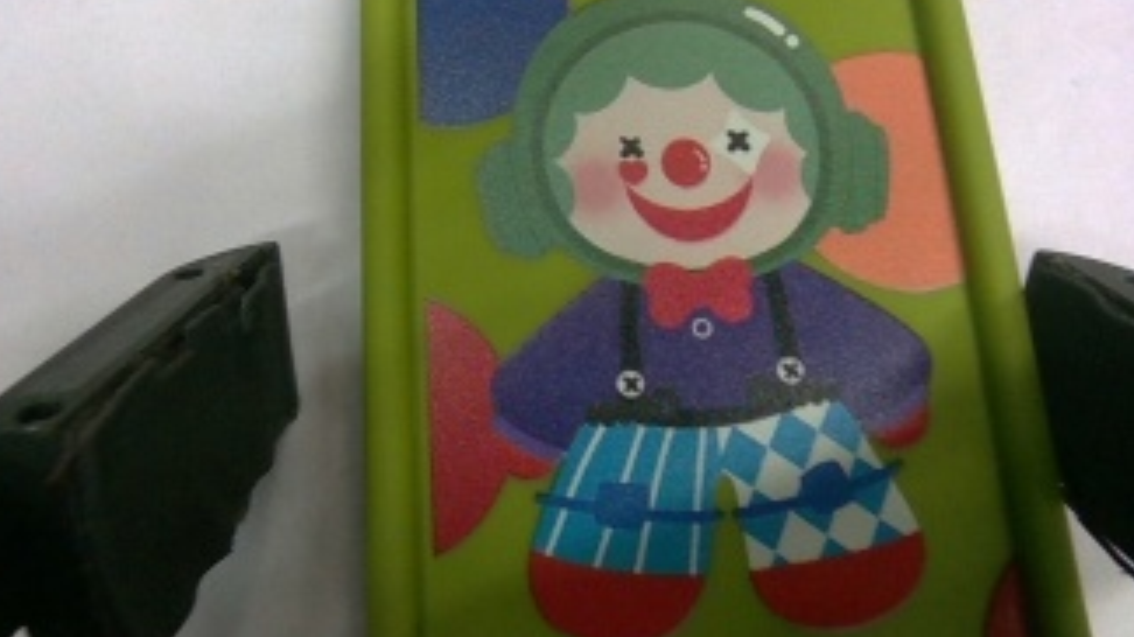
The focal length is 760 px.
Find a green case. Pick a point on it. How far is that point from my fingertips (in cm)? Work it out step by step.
Where the fingertips would meet: at (642, 306), depth: about 11.4 cm
Green case: at (677, 292), depth: about 8.7 cm
Forward = object depth - fingertip depth = 8.7 - 11.4 = -2.7 cm
Right of the fingertips: about 0.2 cm
Down from the fingertips: about -0.3 cm
Distance = sqrt(forward^2 + right^2 + down^2) = sqrt((-2.7)^2 + 0.2^2 + (-0.3)^2) = 2.7 cm
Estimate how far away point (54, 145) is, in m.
0.10
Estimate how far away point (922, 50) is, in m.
0.10
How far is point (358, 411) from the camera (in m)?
0.09
